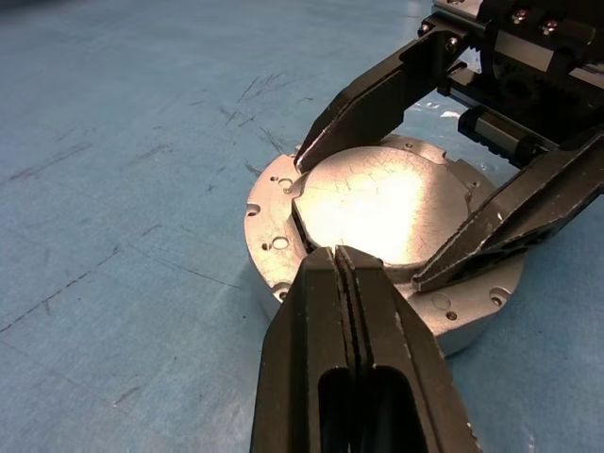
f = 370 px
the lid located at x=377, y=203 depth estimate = 123 mm
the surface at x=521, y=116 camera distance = 138 mm
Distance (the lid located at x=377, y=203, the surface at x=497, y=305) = 48 mm
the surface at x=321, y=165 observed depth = 134 mm
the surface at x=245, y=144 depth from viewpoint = 222 mm
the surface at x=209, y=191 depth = 193 mm
